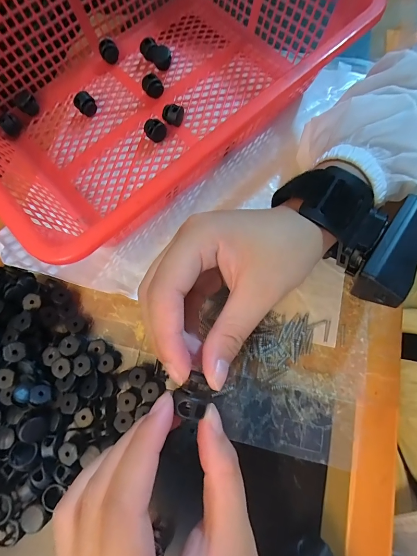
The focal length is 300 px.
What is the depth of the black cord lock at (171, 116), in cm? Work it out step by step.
Endpoints: (173, 103), (174, 126)
True size ≈ 2.0 cm
Size in the image = sqrt((174 - 173)^2 + (126 - 103)^2) = 23 px
Distance from the camera = focal length * true size / size in the image = 300 * 2.0 / 23 = 26.1 cm
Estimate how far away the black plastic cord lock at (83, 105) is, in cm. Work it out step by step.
Endpoints: (75, 94), (95, 114)
True size ≈ 2.5 cm
Size in the image = sqrt((95 - 75)^2 + (114 - 94)^2) = 28 px
Distance from the camera = focal length * true size / size in the image = 300 * 2.5 / 28 = 26.8 cm
